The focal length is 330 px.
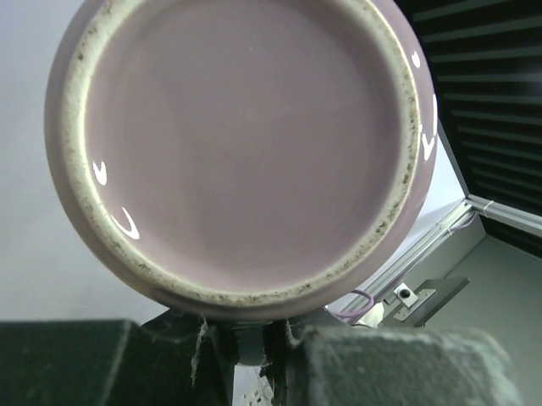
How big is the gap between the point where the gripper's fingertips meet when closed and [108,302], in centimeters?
61.0

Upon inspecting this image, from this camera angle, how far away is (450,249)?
3118 millimetres

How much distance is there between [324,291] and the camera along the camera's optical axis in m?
0.081

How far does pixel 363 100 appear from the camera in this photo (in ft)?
0.282

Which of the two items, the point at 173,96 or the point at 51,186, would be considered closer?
the point at 173,96

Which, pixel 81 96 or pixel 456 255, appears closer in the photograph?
pixel 81 96

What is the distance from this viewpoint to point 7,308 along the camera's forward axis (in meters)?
0.577

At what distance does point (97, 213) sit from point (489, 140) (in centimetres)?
280.1

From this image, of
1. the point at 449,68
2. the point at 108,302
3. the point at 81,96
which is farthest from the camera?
the point at 449,68

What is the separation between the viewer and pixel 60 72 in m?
0.077

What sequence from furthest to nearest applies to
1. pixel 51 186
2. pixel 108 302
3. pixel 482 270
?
pixel 482 270
pixel 108 302
pixel 51 186

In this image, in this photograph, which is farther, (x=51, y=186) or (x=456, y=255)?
(x=456, y=255)

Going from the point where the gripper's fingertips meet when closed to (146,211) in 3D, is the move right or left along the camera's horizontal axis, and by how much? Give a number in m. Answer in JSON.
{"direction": "left", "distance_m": 0.025}

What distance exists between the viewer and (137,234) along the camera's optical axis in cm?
8.3

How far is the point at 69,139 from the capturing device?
0.077m

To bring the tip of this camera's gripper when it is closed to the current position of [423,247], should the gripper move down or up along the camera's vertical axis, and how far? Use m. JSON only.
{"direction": "down", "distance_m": 0.081}

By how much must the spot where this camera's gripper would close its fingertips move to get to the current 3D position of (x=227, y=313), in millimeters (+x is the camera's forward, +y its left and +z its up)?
(-68, 4, -2)

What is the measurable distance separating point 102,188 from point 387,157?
0.238ft

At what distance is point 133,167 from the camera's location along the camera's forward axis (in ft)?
0.277

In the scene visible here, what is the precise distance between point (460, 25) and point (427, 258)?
169.2 cm

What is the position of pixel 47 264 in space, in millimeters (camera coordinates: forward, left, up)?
(581, 406, -104)

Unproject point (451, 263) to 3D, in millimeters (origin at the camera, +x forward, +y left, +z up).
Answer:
(3179, -1717, -561)

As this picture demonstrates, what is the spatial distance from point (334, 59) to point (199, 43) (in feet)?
0.114

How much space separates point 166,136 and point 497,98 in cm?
250.1

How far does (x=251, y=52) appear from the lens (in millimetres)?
84

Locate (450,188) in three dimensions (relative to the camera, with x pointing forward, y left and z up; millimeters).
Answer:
(829, -443, 45)
